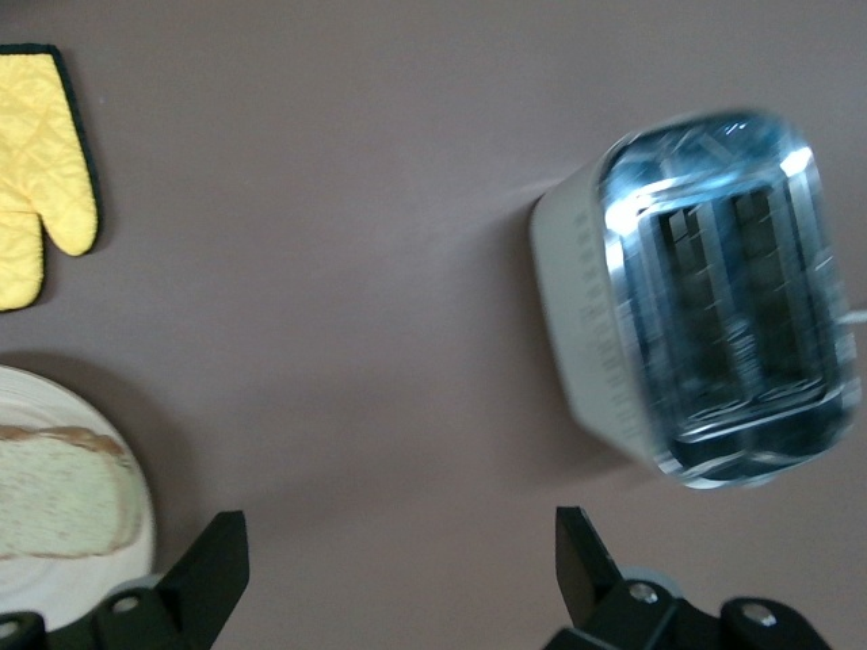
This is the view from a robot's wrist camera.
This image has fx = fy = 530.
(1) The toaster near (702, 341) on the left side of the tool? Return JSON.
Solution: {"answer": false}
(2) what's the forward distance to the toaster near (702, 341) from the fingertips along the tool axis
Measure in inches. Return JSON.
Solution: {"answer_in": 7.5}
